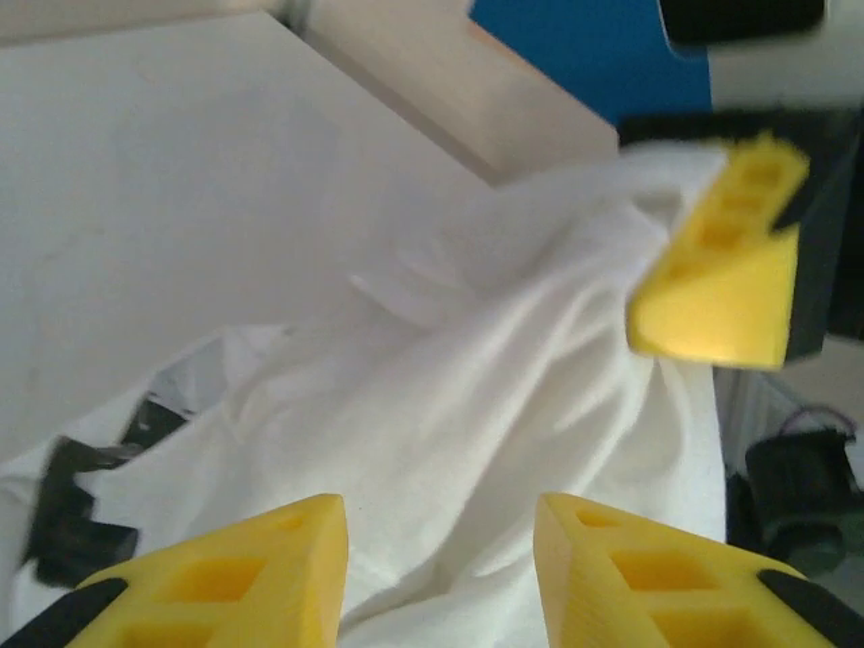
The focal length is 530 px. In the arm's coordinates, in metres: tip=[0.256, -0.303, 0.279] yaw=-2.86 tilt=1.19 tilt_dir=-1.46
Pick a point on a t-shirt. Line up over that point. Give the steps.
T-shirt: pixel (446, 407)
Spot straight below the gripper: below the picture
Offset right in the picture ≈ 0.012 m
Offset up in the picture ≈ 0.040 m
Picture right, in the arm's axes = (cos(yaw), sin(yaw)) = (cos(-2.86), sin(-2.86)) = (-0.961, -0.278)
Picture up, in the arm's axes = (-sin(yaw), cos(yaw)) = (0.278, -0.961)
Move = offset right × picture right + offset up × picture up = 0.012 × (-0.961, -0.278) + 0.040 × (0.278, -0.961) = (0.000, -0.042) m
New position = tip + move = (0.256, -0.303) + (0.000, -0.042) = (0.256, -0.345) m
Length of the move = √(0.000² + (-0.042)²) = 0.042 m
Lined up before moving (within 0.02 m)? 0.042 ≥ 0.02, so no
